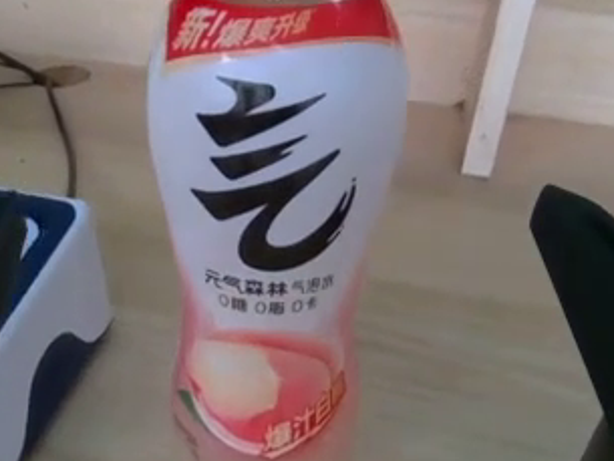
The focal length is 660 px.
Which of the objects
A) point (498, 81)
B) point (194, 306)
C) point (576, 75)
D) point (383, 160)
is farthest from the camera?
point (576, 75)

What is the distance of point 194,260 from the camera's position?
6.85 inches

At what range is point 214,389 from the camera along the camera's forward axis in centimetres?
20.2

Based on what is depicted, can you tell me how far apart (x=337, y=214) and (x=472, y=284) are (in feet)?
0.688

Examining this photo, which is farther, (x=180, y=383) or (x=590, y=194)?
(x=590, y=194)

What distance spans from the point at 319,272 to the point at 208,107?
0.174 feet

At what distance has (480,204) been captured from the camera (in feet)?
1.361

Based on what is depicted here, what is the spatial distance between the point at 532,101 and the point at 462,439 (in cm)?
30.6

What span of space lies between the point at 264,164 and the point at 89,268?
0.154 metres

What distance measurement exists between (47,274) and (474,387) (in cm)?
18.5

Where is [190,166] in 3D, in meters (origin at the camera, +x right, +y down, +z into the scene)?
(-0.027, -0.015, 0.154)

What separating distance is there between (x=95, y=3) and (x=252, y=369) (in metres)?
0.455

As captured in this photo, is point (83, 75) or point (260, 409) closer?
point (260, 409)

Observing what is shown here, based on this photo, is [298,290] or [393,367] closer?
[298,290]

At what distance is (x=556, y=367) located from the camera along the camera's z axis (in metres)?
0.311

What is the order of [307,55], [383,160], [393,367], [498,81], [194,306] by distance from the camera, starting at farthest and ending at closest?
[498,81], [393,367], [194,306], [383,160], [307,55]

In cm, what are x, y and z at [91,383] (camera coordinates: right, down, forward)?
(-9.4, 6.7, 28.2)

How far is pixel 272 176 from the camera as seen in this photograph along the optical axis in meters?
0.151

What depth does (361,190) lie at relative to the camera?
0.533 feet

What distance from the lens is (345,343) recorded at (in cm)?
20.7

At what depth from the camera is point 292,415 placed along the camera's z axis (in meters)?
0.204

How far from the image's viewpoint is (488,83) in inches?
16.07

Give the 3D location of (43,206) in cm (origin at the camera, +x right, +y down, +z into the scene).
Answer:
(-10.9, -1.0, 26.6)
